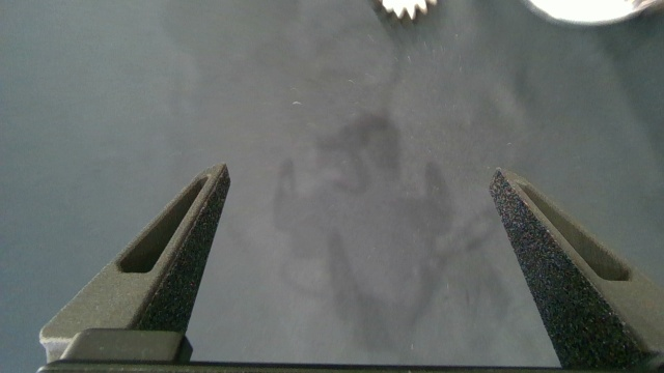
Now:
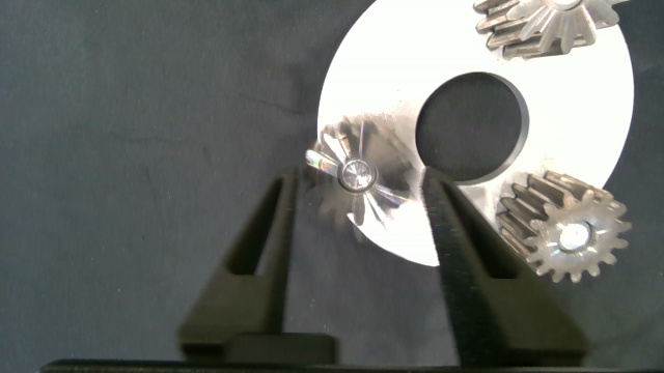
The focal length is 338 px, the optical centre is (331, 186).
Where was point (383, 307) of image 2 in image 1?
[504, 58]
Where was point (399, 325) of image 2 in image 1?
[513, 78]
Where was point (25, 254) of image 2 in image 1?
out of view
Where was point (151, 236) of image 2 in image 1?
out of view
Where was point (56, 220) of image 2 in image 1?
out of view
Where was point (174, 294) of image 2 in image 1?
[348, 13]
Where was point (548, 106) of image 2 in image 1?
out of view
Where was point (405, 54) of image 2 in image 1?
out of view
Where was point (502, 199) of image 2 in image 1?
out of view
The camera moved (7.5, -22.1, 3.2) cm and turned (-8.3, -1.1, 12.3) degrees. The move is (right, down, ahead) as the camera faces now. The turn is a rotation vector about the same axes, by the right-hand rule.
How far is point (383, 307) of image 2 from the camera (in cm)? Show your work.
In image 1: (504, 58)
Lens distortion: small
Corrected for the turn = (504, 58) rotated by (8.3, 1.1, -12.3) degrees = (487, -42)
Shift in y = -42 - 307 = -349 px
Pixels from centre = -42 - 186 = -228 px
Depth = (focal length * move down - pixels from centre * move ahead) / shift = (338 * (-22.1) - (-228) * 3.2) / (-349) = (-7469.8 - (-729.6)) / (-349) = -6740.2 / (-349) = 19.3 cm
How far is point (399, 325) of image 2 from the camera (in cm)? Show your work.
In image 1: (513, 78)
Lens distortion: small
Corrected for the turn = (513, 78) rotated by (8.3, 1.1, -12.3) degrees = (499, -21)
Shift in y = -21 - 325 = -346 px
Pixels from centre = -21 - 186 = -207 px
Depth = (focal length * move down - pixels from centre * move ahead) / shift = (338 * (-22.1) - (-207) * 3.2) / (-346) = (-7469.8 - (-662.4)) / (-346) = -6807.4 / (-346) = 19.7 cm
